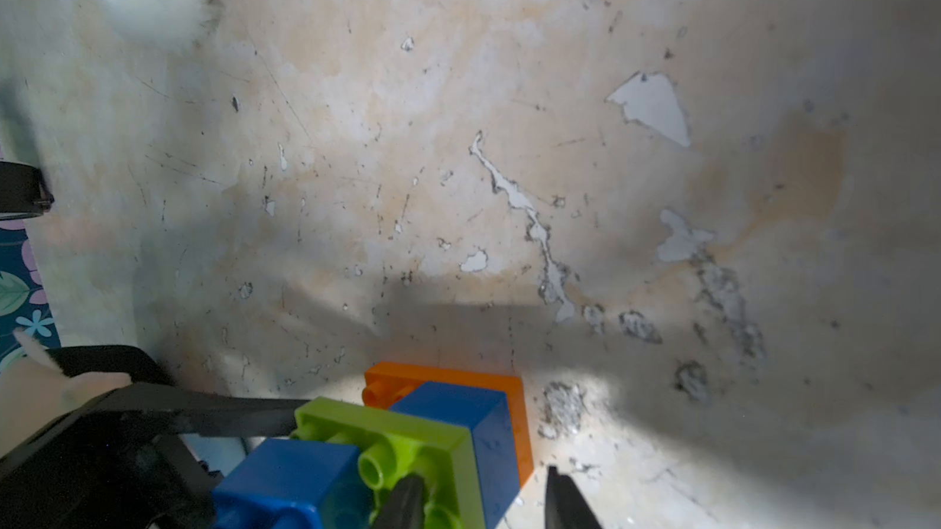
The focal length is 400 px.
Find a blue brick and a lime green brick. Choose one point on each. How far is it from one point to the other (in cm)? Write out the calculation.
Blue brick: pixel (297, 493), depth ≈ 9.2 cm
Lime green brick: pixel (406, 444), depth ≈ 9.7 cm
Offset in the image plane ≈ 2.6 cm
Depth offset = 9.7 - 9.2 = 0.5 cm
Distance = √(offset in the image plane² + depth offset²) = √(2.6² + 0.5²) = 2.6 cm
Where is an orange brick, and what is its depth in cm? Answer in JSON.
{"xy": [391, 379], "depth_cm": 13.9}
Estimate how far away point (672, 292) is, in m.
0.096
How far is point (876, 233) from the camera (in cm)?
7.5
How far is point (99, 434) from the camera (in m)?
0.130
